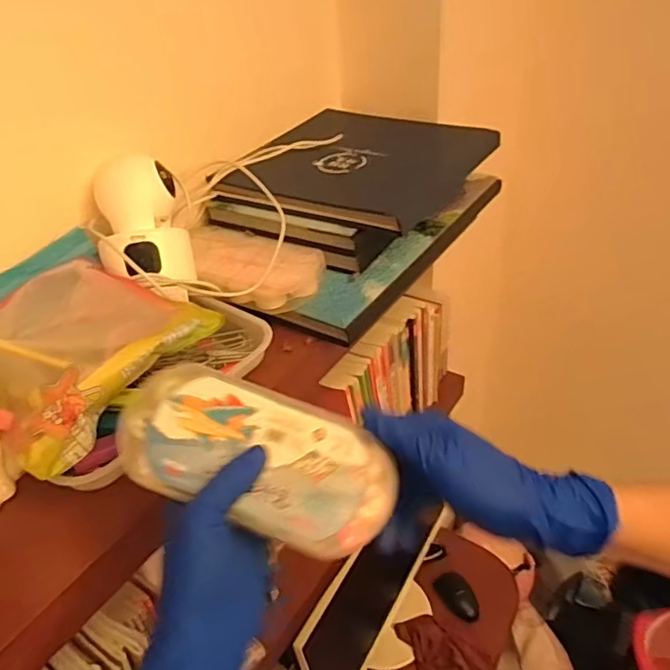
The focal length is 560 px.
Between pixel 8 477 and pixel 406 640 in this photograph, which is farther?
pixel 406 640

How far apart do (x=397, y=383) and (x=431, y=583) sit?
0.59 metres

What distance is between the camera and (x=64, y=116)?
0.66 meters

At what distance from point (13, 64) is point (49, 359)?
1.276 ft

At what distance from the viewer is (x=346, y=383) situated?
26.46 inches

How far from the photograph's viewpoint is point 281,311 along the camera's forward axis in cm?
56.8

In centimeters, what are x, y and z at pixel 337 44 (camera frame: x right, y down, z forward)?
(0.4, -38.2, 75.7)

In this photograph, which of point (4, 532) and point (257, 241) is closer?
point (4, 532)

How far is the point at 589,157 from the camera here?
53.16 inches

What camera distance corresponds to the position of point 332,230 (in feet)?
1.88

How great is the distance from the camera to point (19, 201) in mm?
636

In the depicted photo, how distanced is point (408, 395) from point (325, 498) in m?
0.55

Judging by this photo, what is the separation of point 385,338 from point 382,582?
23.31 inches

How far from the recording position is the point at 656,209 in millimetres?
1261

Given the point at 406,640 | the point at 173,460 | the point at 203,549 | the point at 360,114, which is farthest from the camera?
the point at 406,640

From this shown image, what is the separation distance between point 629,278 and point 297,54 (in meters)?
1.01

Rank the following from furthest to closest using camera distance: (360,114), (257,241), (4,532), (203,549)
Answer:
(360,114), (257,241), (4,532), (203,549)

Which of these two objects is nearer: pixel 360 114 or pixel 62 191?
pixel 62 191

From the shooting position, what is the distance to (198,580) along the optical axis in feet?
0.96

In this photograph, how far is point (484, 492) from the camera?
320 millimetres

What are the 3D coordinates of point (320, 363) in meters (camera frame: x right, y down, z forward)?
(-0.015, 0.029, 0.560)

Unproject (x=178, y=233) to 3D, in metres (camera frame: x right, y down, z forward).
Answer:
(-0.154, -0.100, 0.554)

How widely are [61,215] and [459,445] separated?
22.41 inches
